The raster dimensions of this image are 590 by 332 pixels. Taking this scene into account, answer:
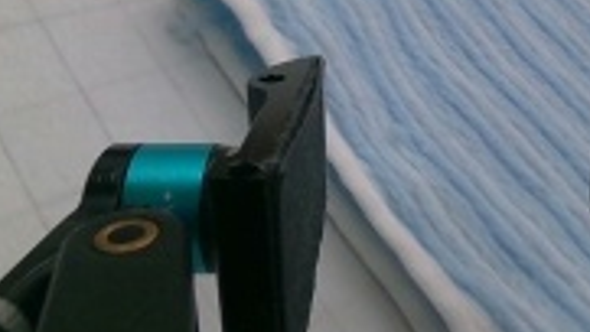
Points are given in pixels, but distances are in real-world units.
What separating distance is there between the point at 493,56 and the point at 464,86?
0.066 ft

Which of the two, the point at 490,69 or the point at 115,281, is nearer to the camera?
the point at 115,281

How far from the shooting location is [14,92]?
0.163m

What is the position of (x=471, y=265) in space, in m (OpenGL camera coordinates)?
(0.042, -0.023, -0.167)

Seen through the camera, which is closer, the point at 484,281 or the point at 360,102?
the point at 484,281

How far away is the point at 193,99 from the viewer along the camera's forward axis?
6.86 inches

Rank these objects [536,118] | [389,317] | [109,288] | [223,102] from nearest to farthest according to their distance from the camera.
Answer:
[109,288] < [389,317] < [223,102] < [536,118]

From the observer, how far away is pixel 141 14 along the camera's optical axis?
18.5 cm

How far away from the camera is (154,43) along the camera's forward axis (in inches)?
7.15

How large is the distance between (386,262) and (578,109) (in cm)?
9.1

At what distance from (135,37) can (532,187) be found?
111 mm

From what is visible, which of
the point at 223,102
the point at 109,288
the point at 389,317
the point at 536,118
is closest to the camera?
the point at 109,288

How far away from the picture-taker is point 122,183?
0.258ft

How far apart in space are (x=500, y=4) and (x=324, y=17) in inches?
2.70

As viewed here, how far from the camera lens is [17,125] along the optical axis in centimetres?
15.9

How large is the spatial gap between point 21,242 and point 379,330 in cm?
7.3

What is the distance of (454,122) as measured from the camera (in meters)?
0.193

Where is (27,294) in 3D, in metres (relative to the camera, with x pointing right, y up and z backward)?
(-0.024, -0.011, -0.071)

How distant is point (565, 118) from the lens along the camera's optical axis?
20.6 cm

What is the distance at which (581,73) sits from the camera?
0.727ft

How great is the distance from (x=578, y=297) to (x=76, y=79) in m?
0.130

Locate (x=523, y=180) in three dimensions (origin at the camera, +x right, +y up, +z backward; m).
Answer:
(0.062, -0.004, -0.187)
